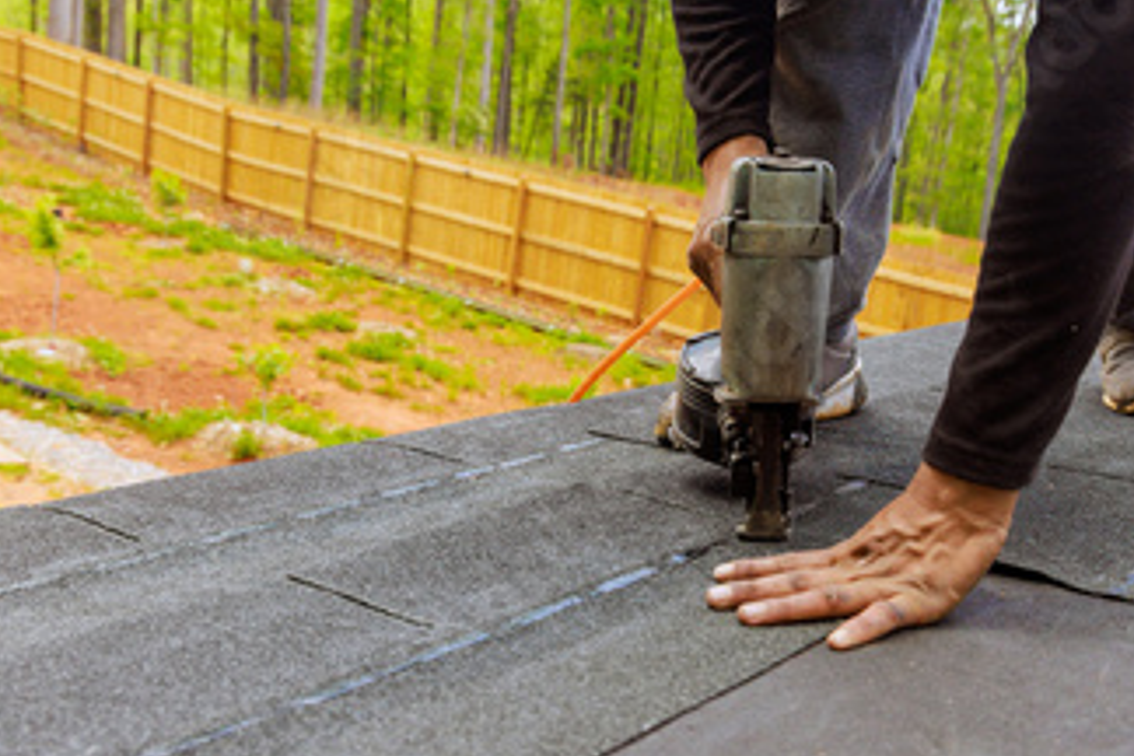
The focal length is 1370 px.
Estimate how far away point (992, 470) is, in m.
0.935
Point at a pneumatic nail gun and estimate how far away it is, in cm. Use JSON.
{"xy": [764, 337], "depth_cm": 104.2}
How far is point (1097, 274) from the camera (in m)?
0.907
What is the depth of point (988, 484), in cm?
93.6
